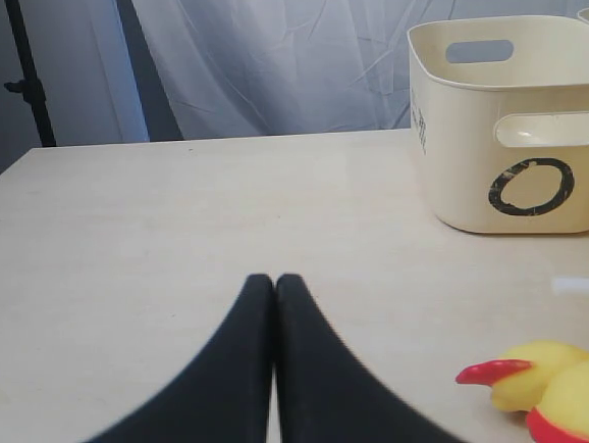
Prompt: With respect to the gripper, is the rubber chicken near (547,379) located on the left or on the right?
Response: right

Prompt: Tell me the along-axis distance from the gripper's tips to the rubber chicken near (547,379).
Response: 0.109 meters

Prompt: how far up or down should you move the gripper, in its own frame, to line up on the rubber chicken near (547,379)?
Response: 0.120 meters down

